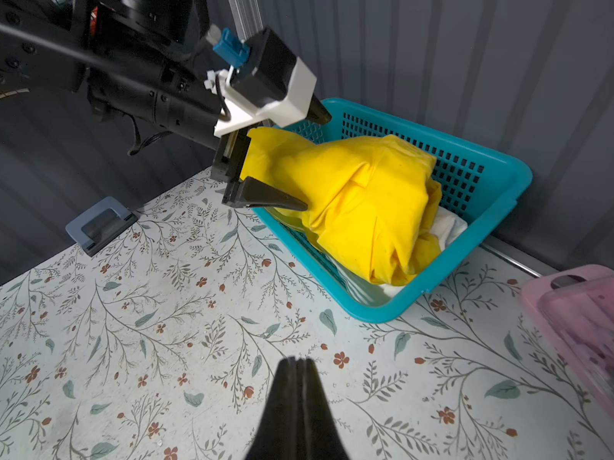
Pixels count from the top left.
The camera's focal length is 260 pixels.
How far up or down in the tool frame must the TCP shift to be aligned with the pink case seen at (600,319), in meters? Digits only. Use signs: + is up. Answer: -0.106
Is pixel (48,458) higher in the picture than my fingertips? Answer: no
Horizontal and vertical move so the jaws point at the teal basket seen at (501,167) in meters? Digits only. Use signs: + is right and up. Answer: (0.225, 0.012)
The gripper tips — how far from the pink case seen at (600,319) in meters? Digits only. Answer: 0.344
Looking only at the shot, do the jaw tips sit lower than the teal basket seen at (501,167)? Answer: yes
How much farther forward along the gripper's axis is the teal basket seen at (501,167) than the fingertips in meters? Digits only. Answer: 0.227
